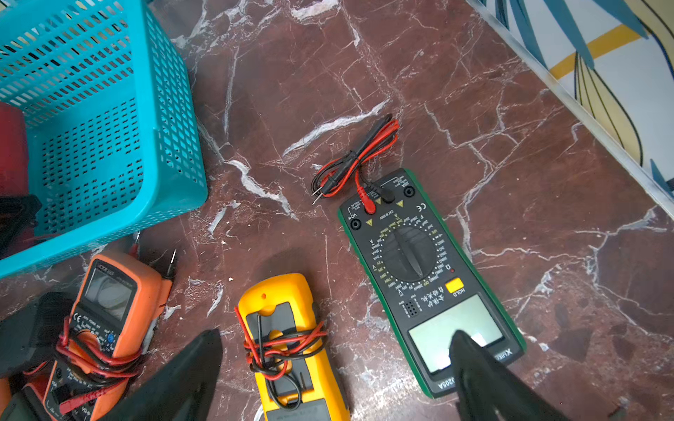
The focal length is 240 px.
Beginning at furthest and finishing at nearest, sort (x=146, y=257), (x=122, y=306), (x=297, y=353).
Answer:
(x=146, y=257)
(x=122, y=306)
(x=297, y=353)

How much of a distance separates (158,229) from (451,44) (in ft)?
1.303

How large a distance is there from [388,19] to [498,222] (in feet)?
0.780

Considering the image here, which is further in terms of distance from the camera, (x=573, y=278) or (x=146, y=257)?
(x=146, y=257)

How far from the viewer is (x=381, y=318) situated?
0.752ft

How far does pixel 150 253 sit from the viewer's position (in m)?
0.296

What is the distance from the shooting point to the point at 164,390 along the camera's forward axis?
66mm

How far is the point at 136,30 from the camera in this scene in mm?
215

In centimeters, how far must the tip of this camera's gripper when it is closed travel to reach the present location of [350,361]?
16.2

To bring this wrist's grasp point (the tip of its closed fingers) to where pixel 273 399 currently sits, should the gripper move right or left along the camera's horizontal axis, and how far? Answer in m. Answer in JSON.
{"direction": "left", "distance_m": 0.049}

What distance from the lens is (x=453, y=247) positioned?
0.658ft

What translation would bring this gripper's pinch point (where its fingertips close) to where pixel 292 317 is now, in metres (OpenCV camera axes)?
(-0.034, 0.038, 0.110)

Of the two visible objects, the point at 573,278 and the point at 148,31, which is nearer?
the point at 573,278

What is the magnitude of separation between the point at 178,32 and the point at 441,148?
39.0 cm

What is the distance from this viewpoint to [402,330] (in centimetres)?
20.0

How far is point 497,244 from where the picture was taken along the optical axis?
0.711 ft

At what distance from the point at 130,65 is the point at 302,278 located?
35.4cm

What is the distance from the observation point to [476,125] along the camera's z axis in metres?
0.235

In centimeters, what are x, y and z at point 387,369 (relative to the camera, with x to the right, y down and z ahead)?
(5.3, 14.2, 22.2)

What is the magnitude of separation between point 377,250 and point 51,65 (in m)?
0.445

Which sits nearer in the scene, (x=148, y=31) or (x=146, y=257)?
(x=148, y=31)

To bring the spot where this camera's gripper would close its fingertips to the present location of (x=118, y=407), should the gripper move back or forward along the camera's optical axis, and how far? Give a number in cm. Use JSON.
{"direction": "back", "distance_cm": 3.5}

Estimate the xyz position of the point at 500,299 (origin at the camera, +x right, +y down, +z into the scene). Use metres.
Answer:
(0.151, 0.076, 0.210)

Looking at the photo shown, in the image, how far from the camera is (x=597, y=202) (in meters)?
0.205

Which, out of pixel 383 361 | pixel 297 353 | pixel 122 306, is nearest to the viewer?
pixel 297 353

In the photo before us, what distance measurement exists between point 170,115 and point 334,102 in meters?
0.173

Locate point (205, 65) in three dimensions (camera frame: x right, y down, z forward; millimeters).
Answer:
(-169, -179, 320)
